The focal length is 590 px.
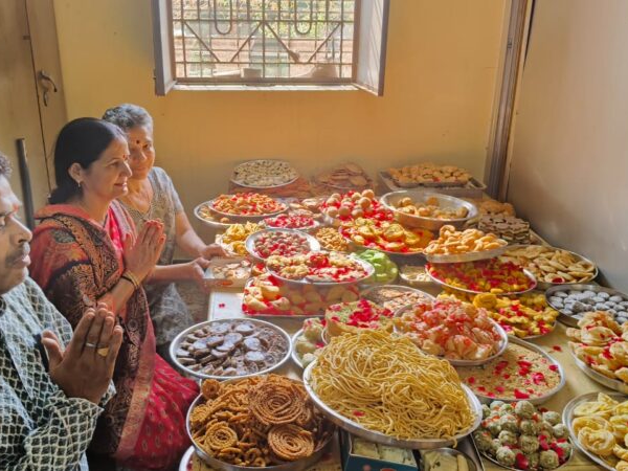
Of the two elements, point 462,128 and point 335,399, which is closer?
point 335,399

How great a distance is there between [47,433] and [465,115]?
442 cm

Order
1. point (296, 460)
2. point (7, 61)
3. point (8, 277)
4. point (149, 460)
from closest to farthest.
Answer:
point (8, 277), point (296, 460), point (149, 460), point (7, 61)

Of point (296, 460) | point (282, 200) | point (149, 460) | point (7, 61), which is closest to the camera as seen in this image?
point (296, 460)

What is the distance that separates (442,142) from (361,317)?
2931mm

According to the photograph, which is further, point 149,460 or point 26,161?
point 26,161

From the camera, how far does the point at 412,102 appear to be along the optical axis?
511cm

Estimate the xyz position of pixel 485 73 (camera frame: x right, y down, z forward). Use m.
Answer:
(1.45, -1.37, 5.06)

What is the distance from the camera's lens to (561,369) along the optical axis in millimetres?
2637

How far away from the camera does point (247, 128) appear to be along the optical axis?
16.5 ft

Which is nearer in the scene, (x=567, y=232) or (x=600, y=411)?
(x=600, y=411)

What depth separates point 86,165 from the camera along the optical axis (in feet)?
8.66

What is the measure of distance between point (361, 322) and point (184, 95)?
9.59ft

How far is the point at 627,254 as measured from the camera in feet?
11.2

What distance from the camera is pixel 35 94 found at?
13.3 ft

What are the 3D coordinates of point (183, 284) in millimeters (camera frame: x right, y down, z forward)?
(-1013, 378, 4528)

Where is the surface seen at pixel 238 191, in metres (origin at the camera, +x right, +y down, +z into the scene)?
(-0.61, -0.35, 4.67)

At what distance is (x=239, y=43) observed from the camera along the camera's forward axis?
4888mm

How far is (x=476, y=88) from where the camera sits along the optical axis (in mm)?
5113

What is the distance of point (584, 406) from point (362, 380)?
98 cm

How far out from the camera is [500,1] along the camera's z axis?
4.85m

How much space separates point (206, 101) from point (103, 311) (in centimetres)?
345

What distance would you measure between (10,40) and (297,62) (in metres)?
2.26
